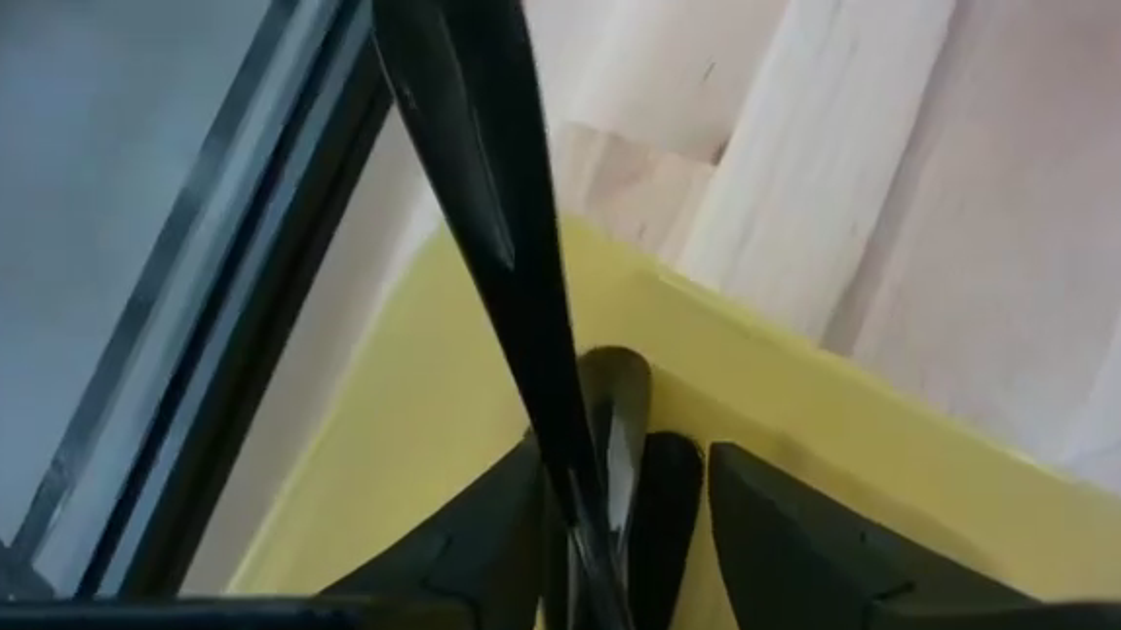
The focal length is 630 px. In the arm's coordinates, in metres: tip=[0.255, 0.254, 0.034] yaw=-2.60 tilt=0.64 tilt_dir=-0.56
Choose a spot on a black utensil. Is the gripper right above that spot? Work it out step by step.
Black utensil: at (509, 235)
Going straight down, the gripper lands at: (629, 467)
Error right in the picture ≈ 0.002 m
Error up in the picture ≈ 0.020 m
Picture right, in the arm's axes = (cos(yaw), sin(yaw)) = (cos(-2.60), sin(-2.60)) = (-0.857, -0.516)
Picture up, in the arm's axes = (-sin(yaw), cos(yaw)) = (0.516, -0.857)
Move = error right × picture right + error up × picture up = 0.002 × (-0.857, -0.516) + 0.020 × (0.516, -0.857) = (0.009, -0.018) m
New position = tip + move = (0.255, 0.254) + (0.009, -0.018) = (0.264, 0.236) m
Length of the move = √(0.009² + (-0.018)²) = 0.02012 m
Lined up (within 0.02 m)? 0.02012 ≥ 0.02, so no
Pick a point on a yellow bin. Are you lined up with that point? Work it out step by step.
Yellow bin: at (819, 398)
Going straight down, the gripper lands at: (629, 467)
Error right in the picture ≈ 0.034 m
Error up in the picture ≈ 0.016 m
Picture right, in the arm's axes = (cos(yaw), sin(yaw)) = (cos(-2.60), sin(-2.60)) = (-0.857, -0.516)
Picture up, in the arm's axes = (-sin(yaw), cos(yaw)) = (0.516, -0.857)
Move = error right × picture right + error up × picture up = 0.034 × (-0.857, -0.516) + 0.016 × (0.516, -0.857) = (-0.021, -0.031) m
New position = tip + move = (0.255, 0.254) + (-0.021, -0.031) = (0.234, 0.223) m
Length of the move = √((-0.021)² + (-0.031)²) = 0.037 m
Lined up (within 0.02 m)? 0.037 ≥ 0.02, so no
